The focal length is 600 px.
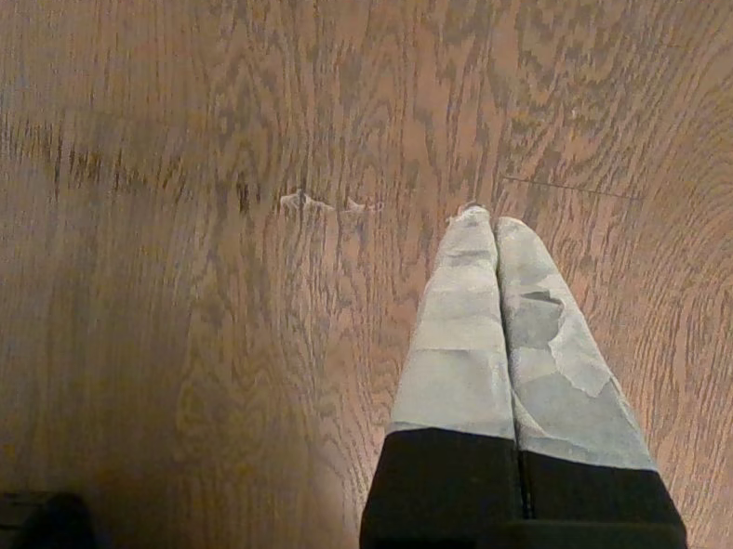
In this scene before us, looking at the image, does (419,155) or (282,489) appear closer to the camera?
(419,155)

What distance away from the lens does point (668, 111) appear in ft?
1.69

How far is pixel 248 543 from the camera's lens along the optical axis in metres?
0.61

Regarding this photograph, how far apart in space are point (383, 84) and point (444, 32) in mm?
71

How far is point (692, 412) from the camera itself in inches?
21.89

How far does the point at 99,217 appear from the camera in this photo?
0.58 m

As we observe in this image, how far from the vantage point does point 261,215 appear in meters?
0.56

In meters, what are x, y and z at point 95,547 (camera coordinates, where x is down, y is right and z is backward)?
(0.268, -0.264, -0.622)

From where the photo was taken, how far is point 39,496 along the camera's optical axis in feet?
1.89

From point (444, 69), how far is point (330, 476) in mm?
400

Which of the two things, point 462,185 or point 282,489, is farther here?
point 282,489

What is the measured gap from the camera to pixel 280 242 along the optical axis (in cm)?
56.6

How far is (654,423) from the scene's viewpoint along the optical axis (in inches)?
22.04

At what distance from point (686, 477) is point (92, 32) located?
2.290 ft

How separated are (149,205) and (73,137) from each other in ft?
0.29

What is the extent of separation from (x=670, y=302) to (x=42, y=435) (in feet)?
2.02

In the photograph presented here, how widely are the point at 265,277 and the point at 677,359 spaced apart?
1.316ft

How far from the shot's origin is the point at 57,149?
57.2cm

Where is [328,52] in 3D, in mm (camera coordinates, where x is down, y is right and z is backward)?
(-198, -32, -537)

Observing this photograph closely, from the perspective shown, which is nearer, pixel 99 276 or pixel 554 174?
pixel 554 174

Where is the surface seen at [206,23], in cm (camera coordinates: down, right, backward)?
(-22.2, -13.9, -54.4)
